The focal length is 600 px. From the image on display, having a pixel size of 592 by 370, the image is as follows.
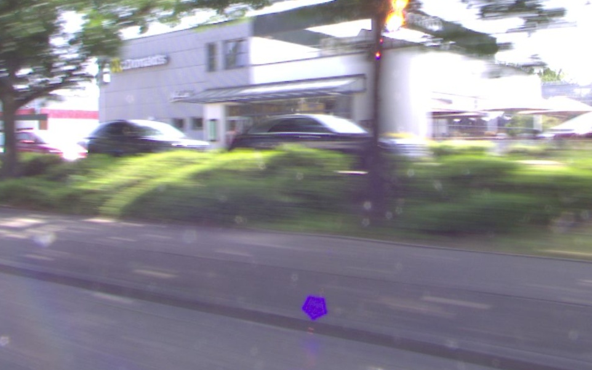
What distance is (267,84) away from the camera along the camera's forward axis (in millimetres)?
33396

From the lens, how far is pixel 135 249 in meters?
8.76

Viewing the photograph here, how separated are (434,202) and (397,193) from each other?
3.97 feet

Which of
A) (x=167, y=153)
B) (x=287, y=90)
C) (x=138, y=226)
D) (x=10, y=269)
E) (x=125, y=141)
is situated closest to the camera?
(x=10, y=269)

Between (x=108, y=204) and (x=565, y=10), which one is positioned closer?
(x=565, y=10)

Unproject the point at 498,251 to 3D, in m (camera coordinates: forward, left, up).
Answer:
(7.42, -2.54, -0.80)

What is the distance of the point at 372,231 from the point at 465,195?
213 centimetres

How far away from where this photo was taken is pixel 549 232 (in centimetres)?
877

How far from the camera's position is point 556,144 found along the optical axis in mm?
13238

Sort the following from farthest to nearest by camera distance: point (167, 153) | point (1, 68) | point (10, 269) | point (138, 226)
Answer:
point (1, 68) → point (167, 153) → point (138, 226) → point (10, 269)

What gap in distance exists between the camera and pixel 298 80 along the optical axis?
31.9 metres

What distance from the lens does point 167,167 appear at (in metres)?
13.6

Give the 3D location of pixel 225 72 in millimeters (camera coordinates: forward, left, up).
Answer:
(35396, 4029, 6327)

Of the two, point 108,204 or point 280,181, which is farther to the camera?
point 108,204

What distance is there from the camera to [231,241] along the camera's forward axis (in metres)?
8.89

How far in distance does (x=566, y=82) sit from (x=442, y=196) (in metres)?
56.6

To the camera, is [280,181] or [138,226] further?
[280,181]

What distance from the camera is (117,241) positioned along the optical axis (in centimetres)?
943

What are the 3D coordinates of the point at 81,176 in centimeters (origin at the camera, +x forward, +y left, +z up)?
(1416, 480, 19)

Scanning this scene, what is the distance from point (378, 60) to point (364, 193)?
197 cm

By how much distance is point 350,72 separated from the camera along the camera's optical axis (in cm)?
2970

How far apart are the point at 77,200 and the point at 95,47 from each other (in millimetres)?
5260

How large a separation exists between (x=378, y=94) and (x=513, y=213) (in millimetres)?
2616
